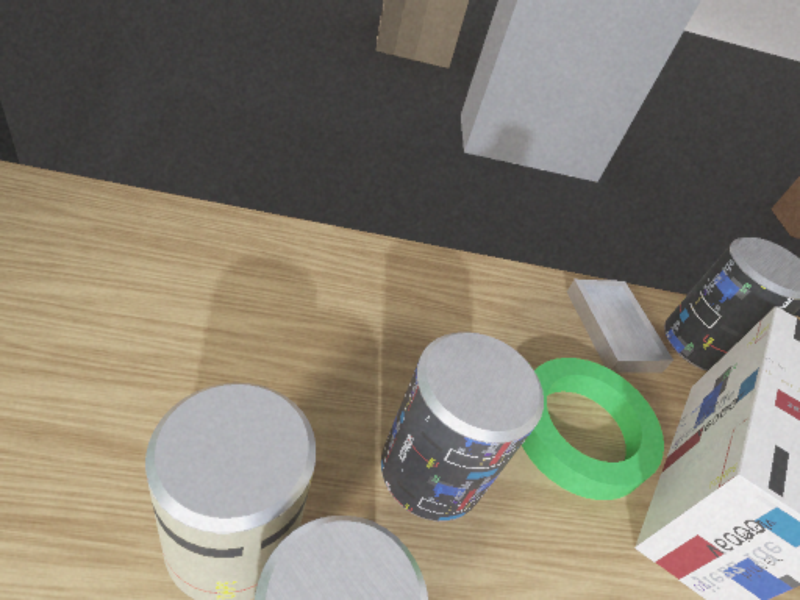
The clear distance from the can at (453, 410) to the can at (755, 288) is 10 inches.
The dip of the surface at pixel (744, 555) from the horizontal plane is 90 deg.
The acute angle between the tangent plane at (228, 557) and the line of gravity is 0 deg.
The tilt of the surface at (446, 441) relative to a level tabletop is 90 deg.
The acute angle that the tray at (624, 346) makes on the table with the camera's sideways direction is 80 deg.
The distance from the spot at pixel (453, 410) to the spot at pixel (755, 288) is 12 inches.
